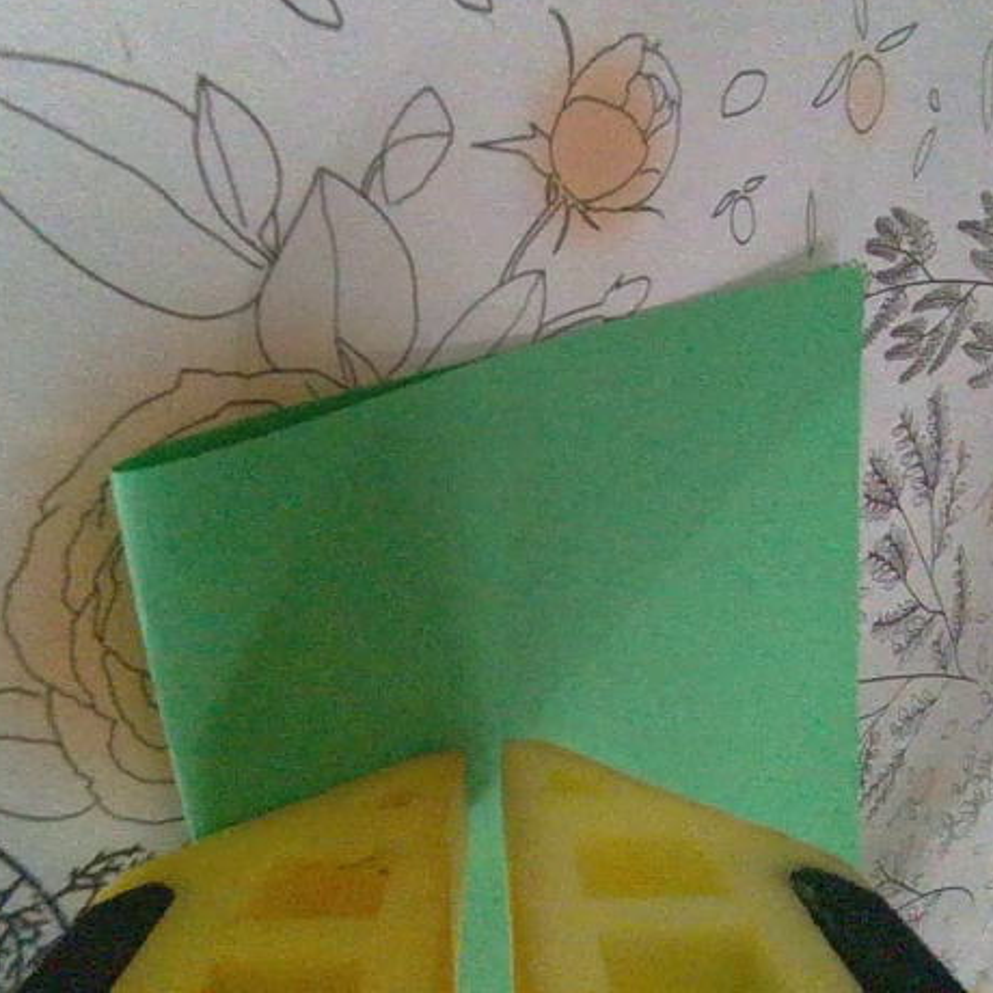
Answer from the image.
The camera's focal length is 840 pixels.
In the pointing direction, the distance still to close between the jaws and the paper plane at x=501, y=540 is 5 mm.
The side offset from the fingertips to the paper plane at x=501, y=540 works out to 2 mm to the right.
